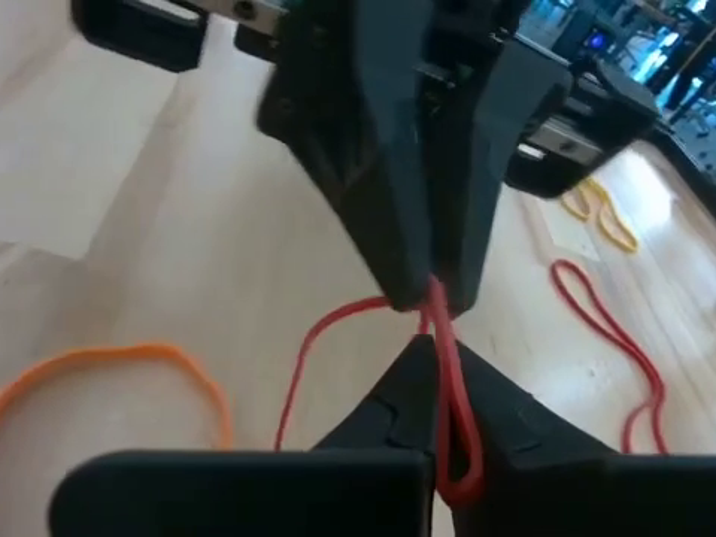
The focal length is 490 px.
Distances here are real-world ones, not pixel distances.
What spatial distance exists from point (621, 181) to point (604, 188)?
0.164 feet

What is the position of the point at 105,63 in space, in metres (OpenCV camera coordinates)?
(-0.114, -0.093, 0.227)

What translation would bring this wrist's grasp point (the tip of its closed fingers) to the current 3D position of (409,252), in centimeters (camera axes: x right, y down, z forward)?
(-0.8, -2.3, -0.7)

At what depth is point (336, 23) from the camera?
114 mm

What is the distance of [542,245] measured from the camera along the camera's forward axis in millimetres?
287

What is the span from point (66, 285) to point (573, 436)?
14.3cm

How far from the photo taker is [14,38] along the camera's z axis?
0.213m

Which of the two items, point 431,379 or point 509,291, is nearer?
point 431,379

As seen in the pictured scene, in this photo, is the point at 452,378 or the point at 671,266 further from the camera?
the point at 671,266

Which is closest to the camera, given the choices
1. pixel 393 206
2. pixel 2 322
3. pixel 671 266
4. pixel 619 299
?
pixel 393 206

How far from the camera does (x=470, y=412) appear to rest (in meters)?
0.071

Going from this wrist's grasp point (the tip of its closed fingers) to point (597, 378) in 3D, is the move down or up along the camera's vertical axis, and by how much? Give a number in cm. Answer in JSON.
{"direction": "down", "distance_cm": 3.3}

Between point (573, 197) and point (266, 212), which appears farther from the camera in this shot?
point (573, 197)

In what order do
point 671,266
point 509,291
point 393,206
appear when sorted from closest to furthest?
point 393,206 → point 509,291 → point 671,266

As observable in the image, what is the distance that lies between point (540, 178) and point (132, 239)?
15.8 cm

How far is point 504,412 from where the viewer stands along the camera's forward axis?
67 mm

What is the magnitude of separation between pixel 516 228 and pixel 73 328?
0.770ft

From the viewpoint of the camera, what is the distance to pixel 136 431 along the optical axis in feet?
0.414

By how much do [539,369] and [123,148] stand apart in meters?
0.196

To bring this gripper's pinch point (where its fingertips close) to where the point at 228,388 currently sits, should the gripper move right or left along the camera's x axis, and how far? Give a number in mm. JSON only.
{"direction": "left", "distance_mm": 57}

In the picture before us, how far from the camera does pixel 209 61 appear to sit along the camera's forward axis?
26.6cm

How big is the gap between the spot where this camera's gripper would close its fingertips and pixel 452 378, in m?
0.026

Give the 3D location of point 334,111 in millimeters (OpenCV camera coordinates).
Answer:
(-5, -39, 121)

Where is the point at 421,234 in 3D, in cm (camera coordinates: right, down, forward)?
(1.4, -0.7, 10.4)

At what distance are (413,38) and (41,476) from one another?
5.14 inches

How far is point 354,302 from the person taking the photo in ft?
0.589

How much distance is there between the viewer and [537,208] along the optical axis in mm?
321
